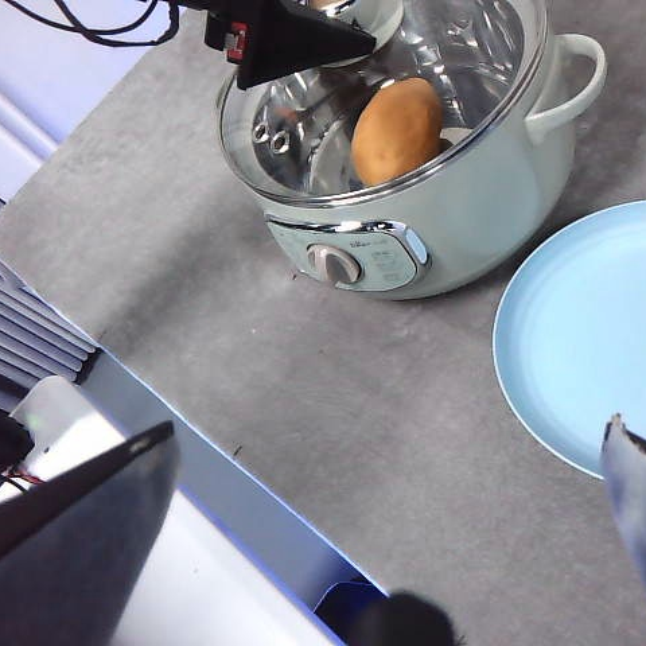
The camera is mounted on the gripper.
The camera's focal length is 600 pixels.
> Turn the image a quarter turn counterclockwise. Which of the lid at (288, 128) or the knob at (335, 268) would then be further left?
A. the knob
B. the lid
B.
> If a strip of tape covers one side edge of the picture far enough to hide the potato at (399, 127) but not the lid at (288, 128), which edge is it on: left or right?
A. right
B. left
A.
> To move the view from the lid at (288, 128) over to the potato at (399, 127), should the frame pan right or left?
A. right
B. left
A.
